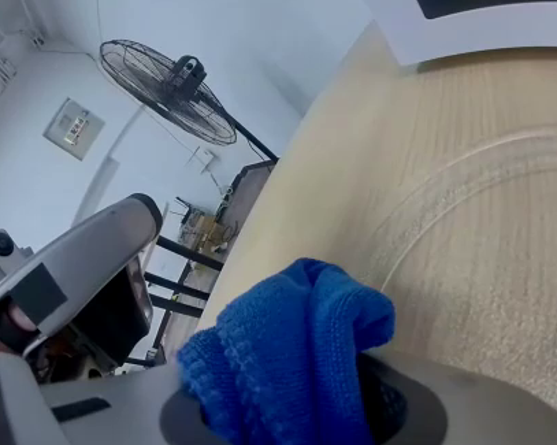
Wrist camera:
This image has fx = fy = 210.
Q: Distance of point (283, 163) from the lens? Reply in plain English.
A: 27.6cm, roughly.
Q: From the camera, how far is point (378, 307)? Reply in plain English.
A: The camera is 7.5cm from point (378, 307).
Q: Which of point (152, 163) and the bunched blue cloth at (285, 370) is at the greater distance from the camera? Reply in plain English.
A: It would be point (152, 163).
Q: What is the direct line distance between point (403, 222) and the bunched blue cloth at (285, 370)? Reply in plain English.
A: Estimated: 10.5cm.
